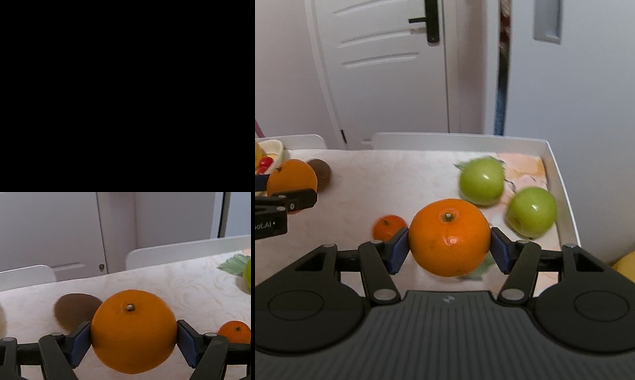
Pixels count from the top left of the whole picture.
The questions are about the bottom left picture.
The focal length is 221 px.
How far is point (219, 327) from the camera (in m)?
0.24
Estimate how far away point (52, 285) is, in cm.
30.4
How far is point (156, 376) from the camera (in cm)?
19.6
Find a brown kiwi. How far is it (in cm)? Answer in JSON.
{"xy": [74, 310], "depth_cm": 23.1}
